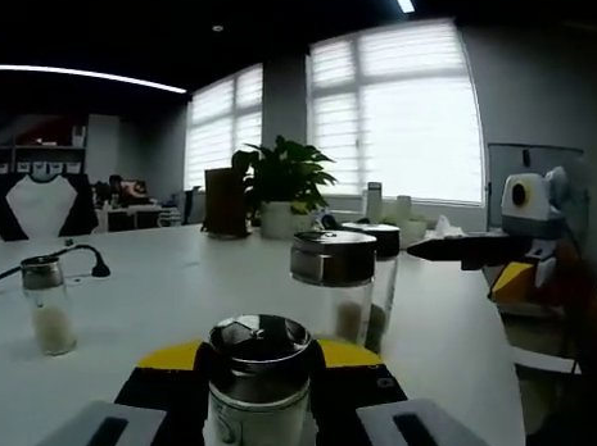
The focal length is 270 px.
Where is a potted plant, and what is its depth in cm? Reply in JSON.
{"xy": [285, 174], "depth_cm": 90.6}
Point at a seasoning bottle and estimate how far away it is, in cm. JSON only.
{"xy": [334, 262], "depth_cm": 14.5}
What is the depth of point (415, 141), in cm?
197.4
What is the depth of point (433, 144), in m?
1.868
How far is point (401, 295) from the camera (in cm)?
37.3
